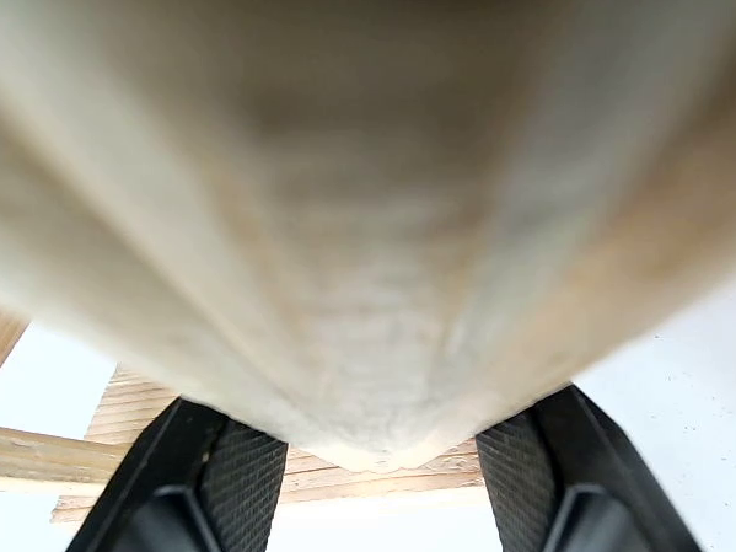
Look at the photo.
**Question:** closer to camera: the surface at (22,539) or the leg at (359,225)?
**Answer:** It's the leg at (359,225).

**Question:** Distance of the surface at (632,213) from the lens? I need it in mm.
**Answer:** The camera is 43 mm from the surface at (632,213).

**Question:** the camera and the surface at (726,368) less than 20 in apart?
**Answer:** yes

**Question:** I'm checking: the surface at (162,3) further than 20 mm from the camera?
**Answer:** yes

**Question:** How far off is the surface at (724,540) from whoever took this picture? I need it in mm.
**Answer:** I'd say 160 mm.

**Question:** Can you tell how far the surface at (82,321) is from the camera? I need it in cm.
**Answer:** Around 5.1 cm.

